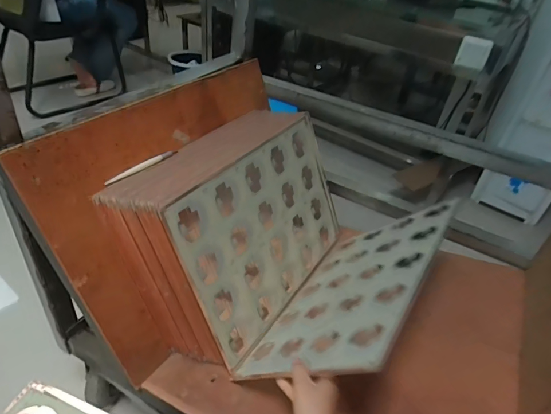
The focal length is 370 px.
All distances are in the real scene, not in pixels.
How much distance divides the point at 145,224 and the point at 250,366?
0.295 metres

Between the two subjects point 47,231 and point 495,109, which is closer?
point 47,231

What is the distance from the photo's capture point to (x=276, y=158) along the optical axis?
29.57 inches

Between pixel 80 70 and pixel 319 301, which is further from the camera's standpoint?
pixel 80 70

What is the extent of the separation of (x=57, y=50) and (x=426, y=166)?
73.37 inches

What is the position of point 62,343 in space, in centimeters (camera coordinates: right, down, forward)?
(-43.8, 28.0, 77.2)

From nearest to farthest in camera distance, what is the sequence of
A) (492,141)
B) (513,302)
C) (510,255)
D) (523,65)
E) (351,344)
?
(351,344) < (513,302) < (510,255) < (523,65) < (492,141)

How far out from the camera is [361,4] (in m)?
1.641

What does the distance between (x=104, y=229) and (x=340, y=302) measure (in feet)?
1.319

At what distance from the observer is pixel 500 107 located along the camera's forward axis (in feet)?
4.889

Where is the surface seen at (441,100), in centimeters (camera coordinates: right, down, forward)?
(82.0, -52.8, 185.3)

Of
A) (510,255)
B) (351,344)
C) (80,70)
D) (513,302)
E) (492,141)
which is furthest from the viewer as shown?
(80,70)

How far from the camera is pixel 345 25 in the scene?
1.816 metres

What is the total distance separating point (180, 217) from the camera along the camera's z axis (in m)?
0.564

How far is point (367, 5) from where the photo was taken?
1619 millimetres

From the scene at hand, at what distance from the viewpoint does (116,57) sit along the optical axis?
76.78 inches

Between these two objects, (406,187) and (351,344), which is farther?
(406,187)

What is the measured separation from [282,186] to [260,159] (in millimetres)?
88

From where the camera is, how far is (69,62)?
6.423 feet

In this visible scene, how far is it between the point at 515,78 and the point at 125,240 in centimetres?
148.6

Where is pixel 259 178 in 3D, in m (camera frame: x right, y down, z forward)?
(-0.031, -0.055, 0.707)

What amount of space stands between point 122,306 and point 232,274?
189 mm

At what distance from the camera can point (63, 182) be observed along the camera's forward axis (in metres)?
0.546
